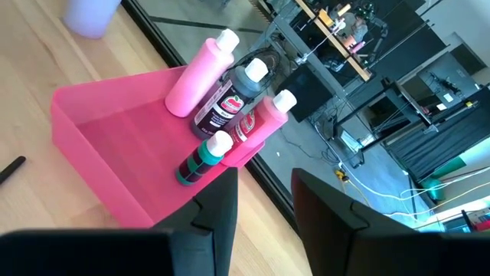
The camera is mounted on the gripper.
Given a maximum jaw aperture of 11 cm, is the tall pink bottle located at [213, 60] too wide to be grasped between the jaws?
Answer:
No
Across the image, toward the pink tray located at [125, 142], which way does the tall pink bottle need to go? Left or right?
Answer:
Left
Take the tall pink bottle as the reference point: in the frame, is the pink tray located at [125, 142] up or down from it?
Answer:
Down
